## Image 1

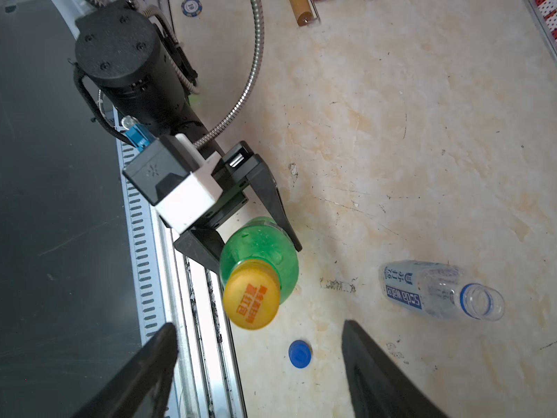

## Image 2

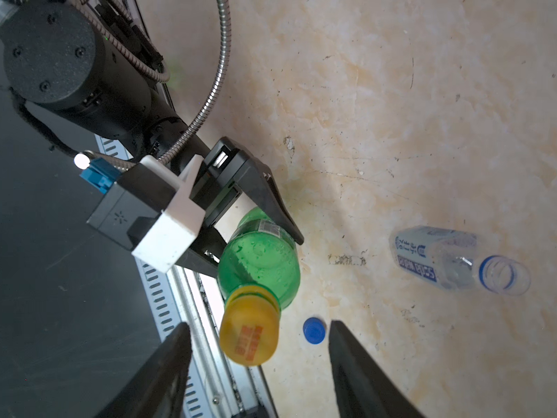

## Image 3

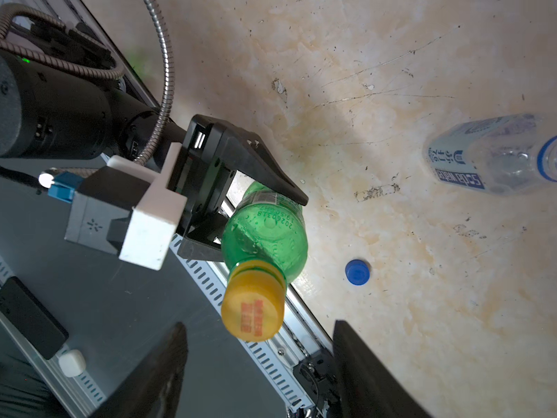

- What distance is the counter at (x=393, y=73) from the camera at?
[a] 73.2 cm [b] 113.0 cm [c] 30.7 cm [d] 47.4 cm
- [c] 30.7 cm
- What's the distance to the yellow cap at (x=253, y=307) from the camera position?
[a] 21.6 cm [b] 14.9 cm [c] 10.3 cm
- [c] 10.3 cm
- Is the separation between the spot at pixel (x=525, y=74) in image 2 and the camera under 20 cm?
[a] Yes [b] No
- [b] No
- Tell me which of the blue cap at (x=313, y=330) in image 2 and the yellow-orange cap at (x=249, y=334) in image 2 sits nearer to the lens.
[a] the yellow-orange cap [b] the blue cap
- [a] the yellow-orange cap
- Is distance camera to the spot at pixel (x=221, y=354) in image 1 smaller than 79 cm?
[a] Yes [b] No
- [a] Yes
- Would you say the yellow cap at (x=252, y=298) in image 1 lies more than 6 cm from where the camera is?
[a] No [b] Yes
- [b] Yes
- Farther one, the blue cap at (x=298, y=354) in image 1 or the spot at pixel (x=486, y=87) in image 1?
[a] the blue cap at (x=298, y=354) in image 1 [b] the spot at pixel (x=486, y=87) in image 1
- [b] the spot at pixel (x=486, y=87) in image 1
